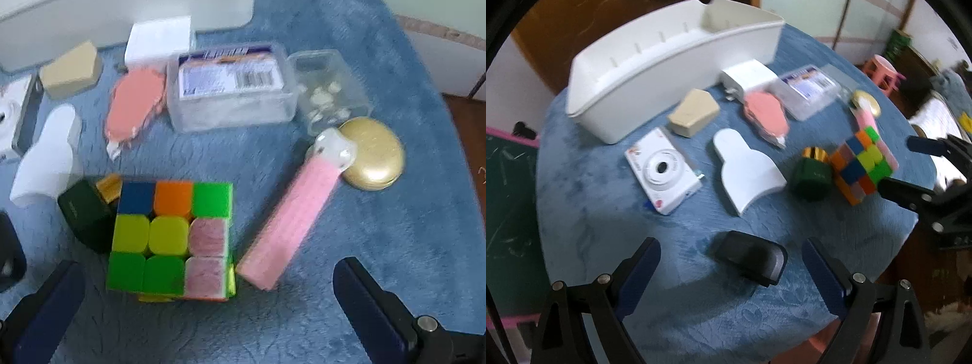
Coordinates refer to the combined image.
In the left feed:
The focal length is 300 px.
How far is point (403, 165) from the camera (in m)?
0.185
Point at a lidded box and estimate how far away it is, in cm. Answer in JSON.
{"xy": [230, 84], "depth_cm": 18.8}
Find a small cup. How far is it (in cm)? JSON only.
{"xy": [87, 213], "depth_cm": 15.6}
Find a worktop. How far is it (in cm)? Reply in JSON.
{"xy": [301, 349], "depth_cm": 14.3}
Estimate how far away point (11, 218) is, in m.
0.196
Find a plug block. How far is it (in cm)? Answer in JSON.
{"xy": [159, 38], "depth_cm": 22.4}
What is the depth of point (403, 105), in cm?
20.7
